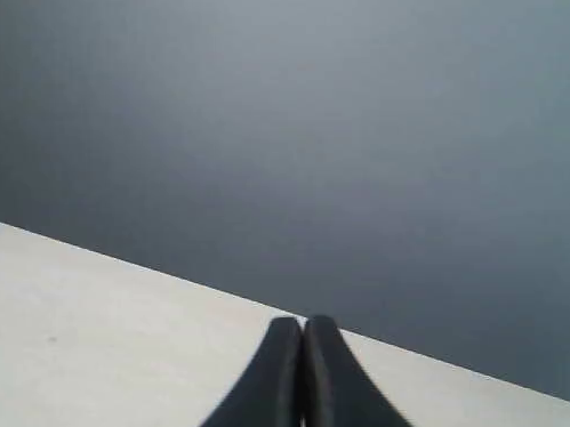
Prompt: Point to a pale table.
Response: (67, 361)

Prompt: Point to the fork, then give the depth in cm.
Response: fork not found

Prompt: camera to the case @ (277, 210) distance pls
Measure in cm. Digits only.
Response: no case in this image

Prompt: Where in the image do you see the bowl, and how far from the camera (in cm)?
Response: not in view

